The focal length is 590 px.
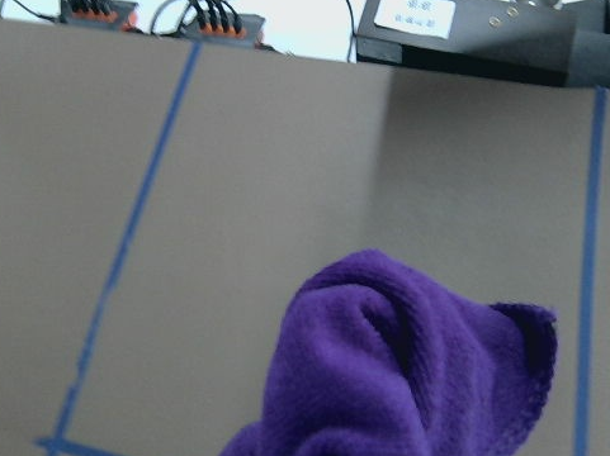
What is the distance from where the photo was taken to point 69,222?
21.83 inches

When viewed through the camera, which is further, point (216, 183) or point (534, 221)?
point (216, 183)

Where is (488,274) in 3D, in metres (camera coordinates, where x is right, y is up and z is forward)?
(0.154, -0.039, 0.493)

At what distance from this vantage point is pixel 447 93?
0.555m

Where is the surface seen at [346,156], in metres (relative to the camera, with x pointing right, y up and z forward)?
(0.039, 0.067, 0.546)

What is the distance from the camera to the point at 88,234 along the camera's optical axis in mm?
548

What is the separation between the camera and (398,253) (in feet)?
1.669

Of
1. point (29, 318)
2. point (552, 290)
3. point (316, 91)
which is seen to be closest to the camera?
point (552, 290)

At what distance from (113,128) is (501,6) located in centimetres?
43.1

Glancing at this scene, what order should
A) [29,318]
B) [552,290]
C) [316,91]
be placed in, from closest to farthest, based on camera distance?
[552,290]
[29,318]
[316,91]

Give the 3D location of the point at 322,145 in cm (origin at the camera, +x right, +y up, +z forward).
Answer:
(1.7, 7.9, 55.3)

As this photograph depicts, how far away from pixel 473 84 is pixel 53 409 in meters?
0.473

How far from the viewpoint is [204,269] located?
523 mm

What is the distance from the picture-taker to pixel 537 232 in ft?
1.643

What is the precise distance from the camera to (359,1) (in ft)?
2.395

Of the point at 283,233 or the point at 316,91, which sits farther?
the point at 316,91

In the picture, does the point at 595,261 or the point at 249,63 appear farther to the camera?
the point at 249,63

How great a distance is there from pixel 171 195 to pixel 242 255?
9.4cm

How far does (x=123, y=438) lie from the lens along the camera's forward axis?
48.0 centimetres

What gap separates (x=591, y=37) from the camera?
23.80 inches

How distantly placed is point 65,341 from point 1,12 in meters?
0.534

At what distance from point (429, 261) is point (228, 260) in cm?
17.5

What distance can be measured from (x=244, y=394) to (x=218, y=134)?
0.245 m
